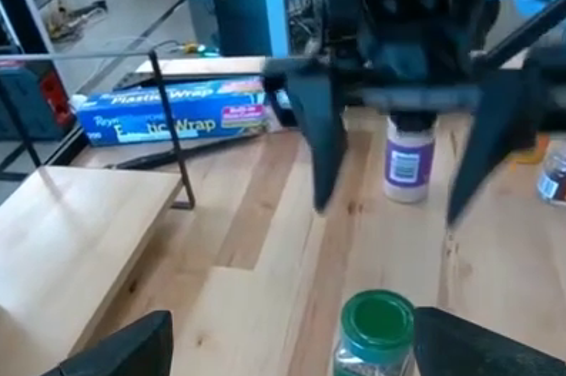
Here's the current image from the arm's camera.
Query: If only the green-lidded jar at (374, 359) can be moved, which way, left or right, should it go in the camera image to line up with the gripper?
Result: Left.
Query: Would a gripper entering from the right border of the photo reach the green-lidded jar sooner than one entering from the left border?
Result: Yes.
